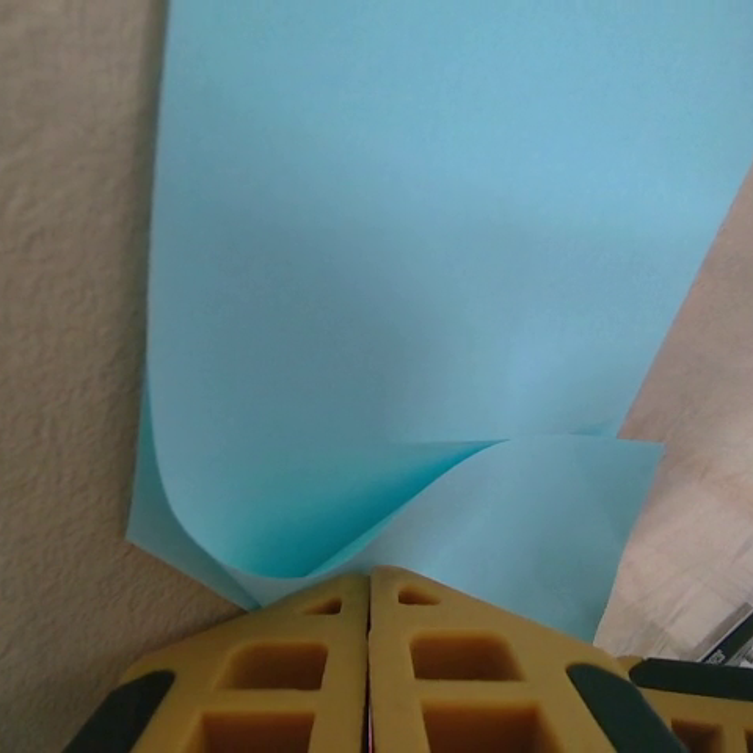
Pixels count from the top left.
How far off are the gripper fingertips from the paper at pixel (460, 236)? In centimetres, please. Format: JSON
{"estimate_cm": 5.6}
